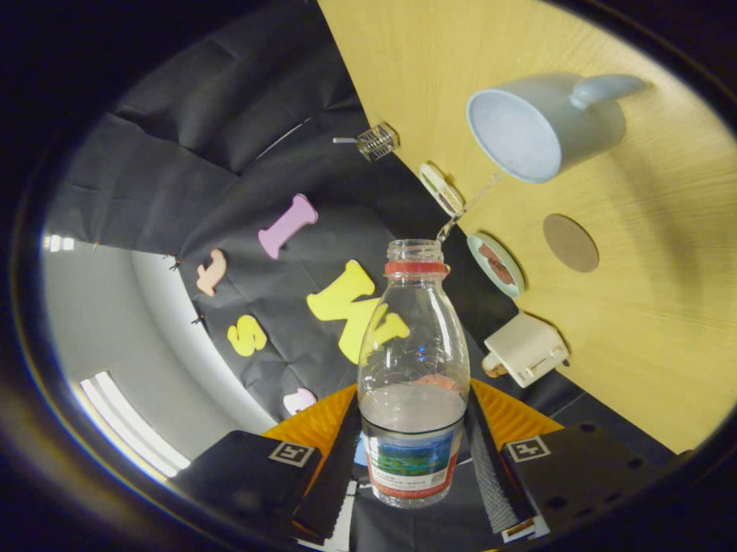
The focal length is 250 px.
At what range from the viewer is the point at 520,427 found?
68 mm

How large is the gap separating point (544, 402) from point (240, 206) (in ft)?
5.415

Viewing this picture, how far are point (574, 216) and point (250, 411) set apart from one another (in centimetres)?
191.5

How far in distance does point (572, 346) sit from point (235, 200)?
1.454m

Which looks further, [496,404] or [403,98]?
[403,98]

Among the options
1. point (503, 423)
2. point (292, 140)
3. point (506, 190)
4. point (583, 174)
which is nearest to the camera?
point (503, 423)

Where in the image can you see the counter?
(679, 307)

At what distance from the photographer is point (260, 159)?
98.3 centimetres

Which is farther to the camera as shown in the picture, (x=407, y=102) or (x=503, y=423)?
(x=407, y=102)

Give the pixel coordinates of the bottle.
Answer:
(414,368)

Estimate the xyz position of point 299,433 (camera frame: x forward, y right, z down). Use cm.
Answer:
(8.1, -3.2, 7.2)

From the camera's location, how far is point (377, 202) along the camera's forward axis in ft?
2.786

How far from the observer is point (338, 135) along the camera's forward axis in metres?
0.886

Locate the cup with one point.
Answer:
(544, 126)

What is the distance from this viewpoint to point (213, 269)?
1.135 m

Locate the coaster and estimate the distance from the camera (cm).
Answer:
(570, 242), 25.4 cm

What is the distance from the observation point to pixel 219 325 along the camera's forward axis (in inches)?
45.79

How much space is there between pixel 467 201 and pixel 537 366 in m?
0.479

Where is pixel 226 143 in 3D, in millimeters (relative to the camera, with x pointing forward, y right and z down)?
(780, -621, -627)

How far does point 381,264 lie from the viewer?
856 millimetres

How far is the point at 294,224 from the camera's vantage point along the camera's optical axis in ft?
3.132
